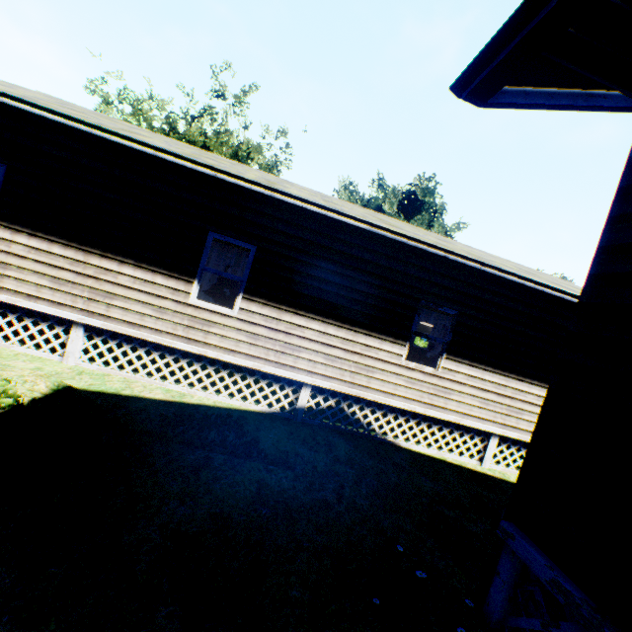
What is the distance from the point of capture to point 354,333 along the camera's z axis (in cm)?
733

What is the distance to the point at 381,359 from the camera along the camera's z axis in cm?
747

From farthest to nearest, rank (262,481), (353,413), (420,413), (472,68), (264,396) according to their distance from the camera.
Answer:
(353,413)
(264,396)
(420,413)
(262,481)
(472,68)

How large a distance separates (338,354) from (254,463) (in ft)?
13.0

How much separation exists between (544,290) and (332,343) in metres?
4.54

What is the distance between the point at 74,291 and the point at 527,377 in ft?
34.9

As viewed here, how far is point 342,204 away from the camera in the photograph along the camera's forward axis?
28.6ft

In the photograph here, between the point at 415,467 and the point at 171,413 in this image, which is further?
the point at 415,467

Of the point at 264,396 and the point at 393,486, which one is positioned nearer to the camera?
the point at 393,486

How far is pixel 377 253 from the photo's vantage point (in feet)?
23.8

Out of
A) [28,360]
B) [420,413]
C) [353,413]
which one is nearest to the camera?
[28,360]

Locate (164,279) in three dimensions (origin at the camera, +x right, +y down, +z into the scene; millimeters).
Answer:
(-3223, -766, 6719)

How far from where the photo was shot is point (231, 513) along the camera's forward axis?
278cm

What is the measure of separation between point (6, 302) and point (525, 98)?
29.8 ft

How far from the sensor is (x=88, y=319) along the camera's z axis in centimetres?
650

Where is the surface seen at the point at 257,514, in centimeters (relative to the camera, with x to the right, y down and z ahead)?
(-53, 180, 287)

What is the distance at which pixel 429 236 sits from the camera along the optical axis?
28.7ft

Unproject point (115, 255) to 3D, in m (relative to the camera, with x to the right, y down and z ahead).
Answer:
(-4.17, -1.26, 6.55)

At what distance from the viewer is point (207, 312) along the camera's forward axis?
6.89 metres

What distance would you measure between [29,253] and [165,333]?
9.97 feet

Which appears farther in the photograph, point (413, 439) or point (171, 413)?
point (413, 439)

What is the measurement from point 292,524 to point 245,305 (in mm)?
4809

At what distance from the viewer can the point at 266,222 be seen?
6.88 metres
